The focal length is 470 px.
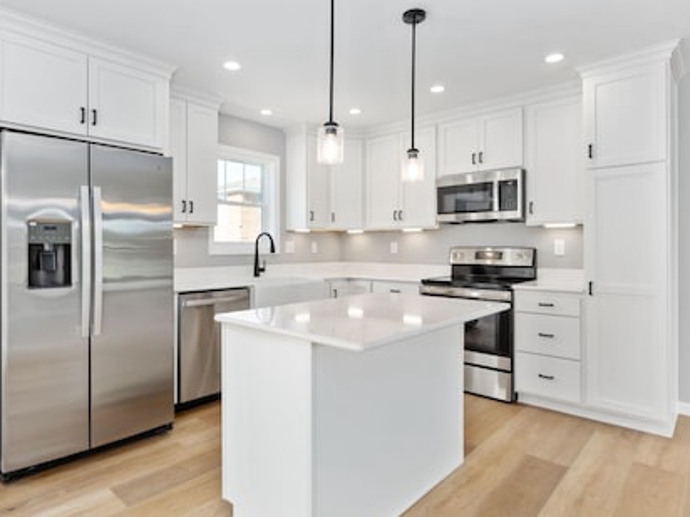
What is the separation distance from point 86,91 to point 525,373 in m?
3.57

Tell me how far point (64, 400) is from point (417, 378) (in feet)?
6.21

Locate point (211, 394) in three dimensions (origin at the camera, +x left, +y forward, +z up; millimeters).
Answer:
(1021, 3519, -1027)

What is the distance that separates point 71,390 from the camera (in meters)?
2.49

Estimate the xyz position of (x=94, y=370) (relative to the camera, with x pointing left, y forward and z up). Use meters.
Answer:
(1.43, 2.58, -0.64)

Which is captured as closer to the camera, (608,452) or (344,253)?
(608,452)

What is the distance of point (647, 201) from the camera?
3.18 metres

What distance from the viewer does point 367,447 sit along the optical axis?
1.99m

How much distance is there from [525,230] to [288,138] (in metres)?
2.43

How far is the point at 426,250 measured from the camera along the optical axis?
15.9 ft

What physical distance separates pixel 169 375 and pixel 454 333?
1778 mm

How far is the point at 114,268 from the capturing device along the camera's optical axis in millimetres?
2639

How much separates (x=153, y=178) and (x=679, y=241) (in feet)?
11.8

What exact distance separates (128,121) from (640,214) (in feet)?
11.0

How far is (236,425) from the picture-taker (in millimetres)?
2048

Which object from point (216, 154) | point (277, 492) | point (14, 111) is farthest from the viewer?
point (216, 154)

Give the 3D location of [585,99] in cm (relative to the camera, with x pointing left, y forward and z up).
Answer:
(-166, 340, 112)

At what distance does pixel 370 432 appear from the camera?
201 centimetres

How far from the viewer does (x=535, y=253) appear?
416 cm

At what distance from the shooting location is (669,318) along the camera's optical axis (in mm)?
3161

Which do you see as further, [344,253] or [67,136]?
[344,253]

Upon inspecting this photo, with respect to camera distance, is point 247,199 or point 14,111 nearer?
point 14,111

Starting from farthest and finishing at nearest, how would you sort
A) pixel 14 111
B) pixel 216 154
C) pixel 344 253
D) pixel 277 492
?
pixel 344 253 > pixel 216 154 > pixel 14 111 > pixel 277 492
